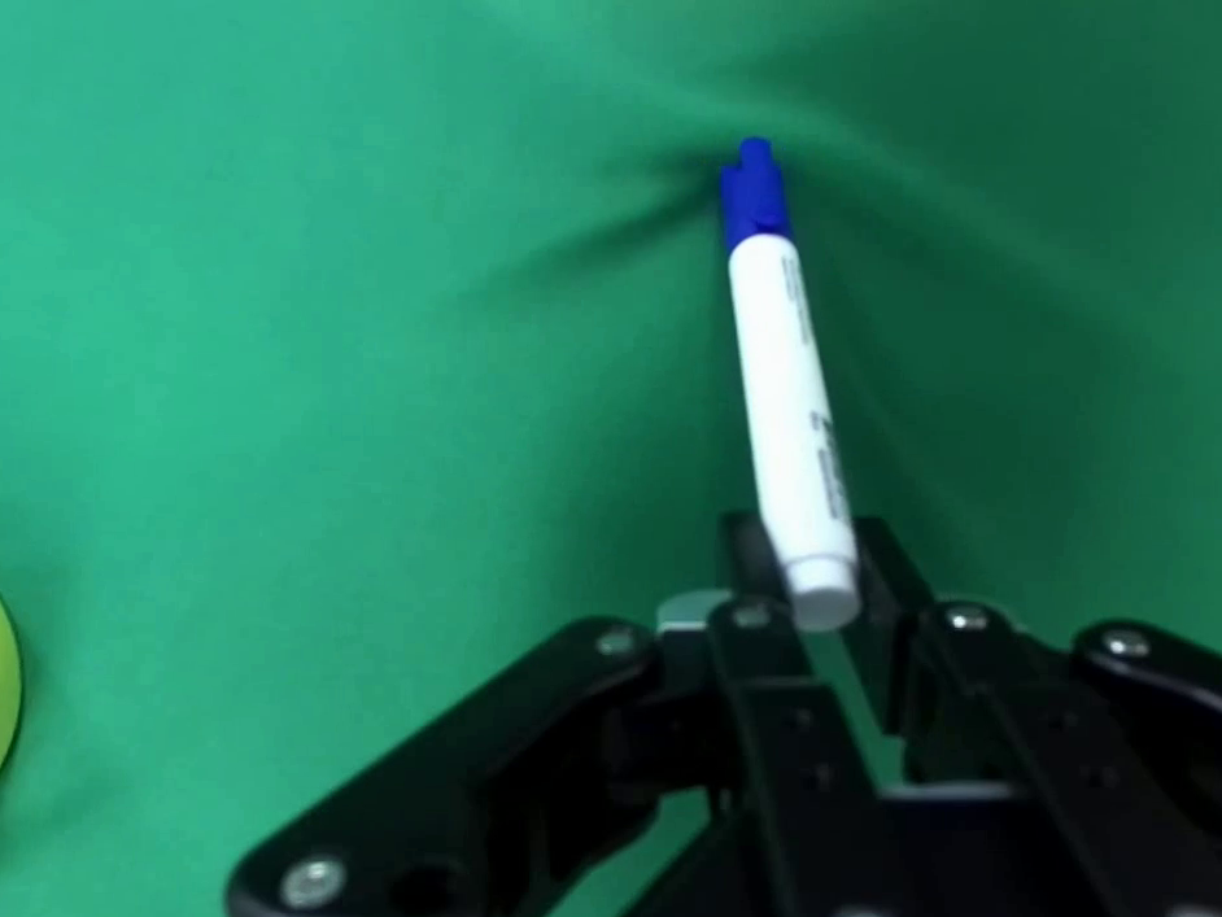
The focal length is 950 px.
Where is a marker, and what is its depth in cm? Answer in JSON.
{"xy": [803, 507], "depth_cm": 15.8}
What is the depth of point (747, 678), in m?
0.111
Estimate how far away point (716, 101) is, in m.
0.243
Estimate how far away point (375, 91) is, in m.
0.235
